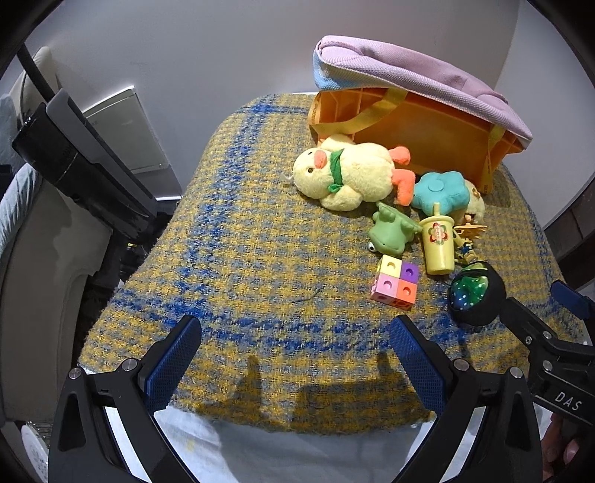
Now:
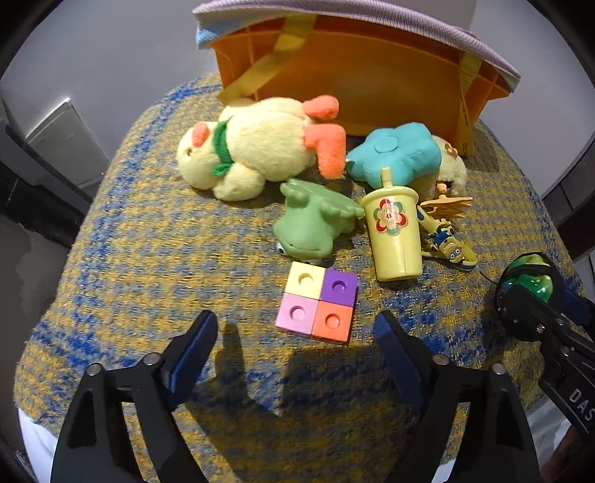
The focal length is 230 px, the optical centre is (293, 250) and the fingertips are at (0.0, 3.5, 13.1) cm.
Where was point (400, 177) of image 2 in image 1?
[444, 209]
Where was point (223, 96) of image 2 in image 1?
[322, 127]
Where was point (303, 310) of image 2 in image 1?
[390, 283]
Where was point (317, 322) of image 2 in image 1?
[398, 291]
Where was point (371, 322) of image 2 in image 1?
[423, 299]
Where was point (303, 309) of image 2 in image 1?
[390, 283]
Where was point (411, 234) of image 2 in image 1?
[449, 245]
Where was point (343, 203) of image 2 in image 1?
[412, 222]
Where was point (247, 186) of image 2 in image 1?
[352, 202]
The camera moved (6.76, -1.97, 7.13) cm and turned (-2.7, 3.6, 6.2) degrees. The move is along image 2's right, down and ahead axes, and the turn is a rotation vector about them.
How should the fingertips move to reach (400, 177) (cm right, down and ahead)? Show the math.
In image 1: (444, 209)
Lens distortion: too large to triangulate
Depth ≈ 13.7 cm
Right of the camera ≈ 7.2 cm
Down from the camera ≈ -4.9 cm
From the fingertips = (right, down, depth) − fingertips = (7.2, -4.9, 13.7) − (0.0, 3.5, 13.1) = (7.2, -8.4, 0.6) cm
Between the fingers? no
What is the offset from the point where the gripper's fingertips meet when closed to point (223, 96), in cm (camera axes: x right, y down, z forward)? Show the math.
In image 1: (322, 127)
Lens distortion: too large to triangulate
Depth ≈ 16.6 cm
Right of the camera ≈ -6.4 cm
Down from the camera ≈ -13.9 cm
From the fingertips = (right, down, depth) − fingertips = (-6.4, -13.9, 16.6) − (0.0, 3.5, 13.1) = (-6.4, -17.4, 3.5) cm
Between the fingers? no
